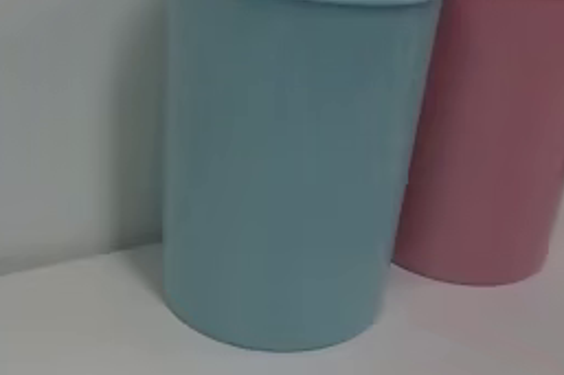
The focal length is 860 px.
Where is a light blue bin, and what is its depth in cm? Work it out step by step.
Position in the image: (295, 108)
Edge pixels: (168, 123), (406, 166)
Apparent size = sqrt((406 - 168)**2 + (166 - 123)**2) = 242 px
Physical size ~ 13.7 cm
Depth = focal length * physical size / apparent size = 860 * 13.7 / 242 = 48.7 cm
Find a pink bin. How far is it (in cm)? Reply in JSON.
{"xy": [516, 55], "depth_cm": 54.1}
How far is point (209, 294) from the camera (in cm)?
50.6
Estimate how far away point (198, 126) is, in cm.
46.8
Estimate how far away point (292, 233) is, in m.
0.480
